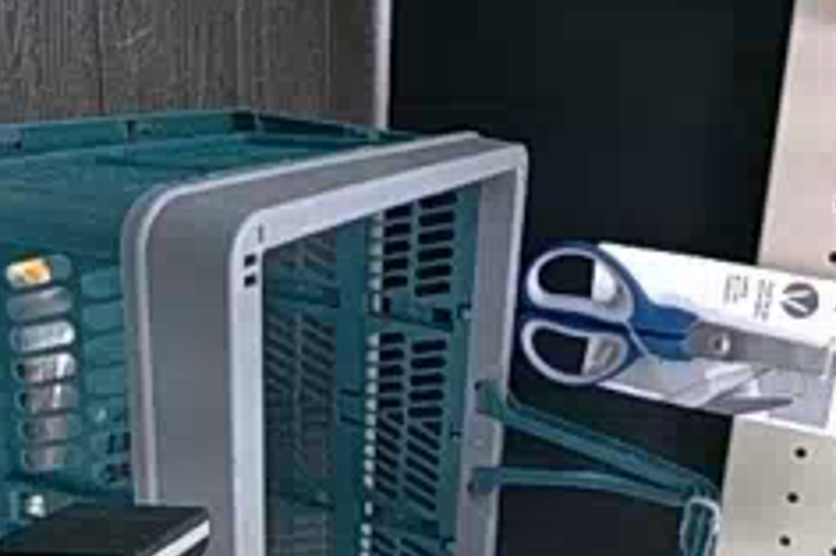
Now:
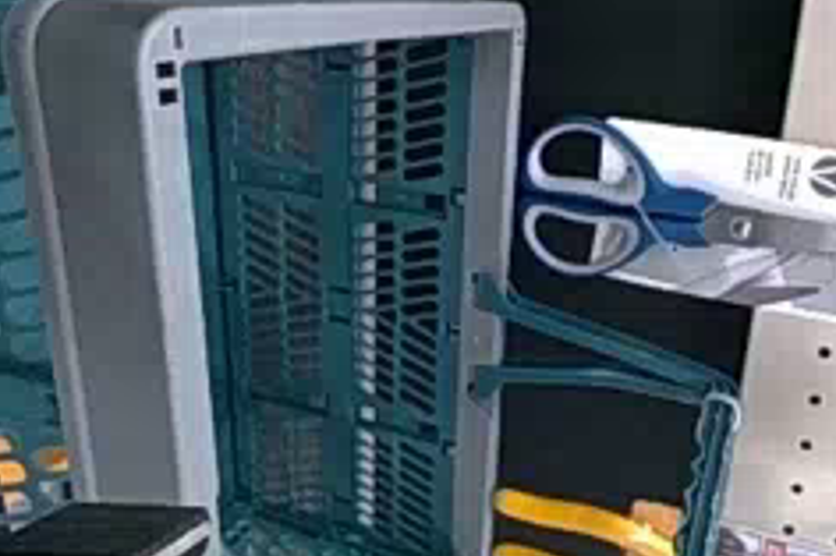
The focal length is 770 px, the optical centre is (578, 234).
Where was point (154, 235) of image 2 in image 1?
[231, 391]
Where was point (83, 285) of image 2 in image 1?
[167, 429]
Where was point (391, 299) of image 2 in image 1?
[399, 403]
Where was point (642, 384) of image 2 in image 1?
[631, 487]
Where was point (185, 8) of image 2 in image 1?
[265, 209]
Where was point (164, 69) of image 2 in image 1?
[249, 259]
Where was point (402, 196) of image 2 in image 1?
[411, 309]
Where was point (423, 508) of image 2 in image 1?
out of view
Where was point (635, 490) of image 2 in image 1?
out of view
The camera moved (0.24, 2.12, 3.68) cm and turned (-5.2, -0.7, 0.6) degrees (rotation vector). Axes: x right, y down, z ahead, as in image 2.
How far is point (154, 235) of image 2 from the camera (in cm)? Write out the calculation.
In image 1: (231, 391)
Lens distortion: small
Without the rotation = (231, 391) rotated by (5.2, 0.7, -0.6) degrees = (248, 322)
Parallax in x = 248 − 154 = 94 px
Pixels from centre = 248 − 578 = -330 px
Depth = (focal length × move right − pixels from centre × move ahead) / parallax = (770 × 0.24 − (-330) × 3.68) / 94 = (184.8 − (-1214.4)) / 94 = 1399.2 / 94 = 14.9 cm
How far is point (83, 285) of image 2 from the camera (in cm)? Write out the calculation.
In image 1: (167, 429)
Lens distortion: small
Without the rotation = (167, 429) rotated by (5.2, 0.7, -0.6) degrees = (188, 359)
Parallax in x = 188 − 83 = 105 px
Pixels from centre = 188 − 578 = -390 px
Depth = (focal length × move right − pixels from centre × move ahead) / parallax = (770 × 0.24 − (-390) × 3.68) / 105 = (184.8 − (-1435.2)) / 105 = 1620 / 105 = 15.4 cm
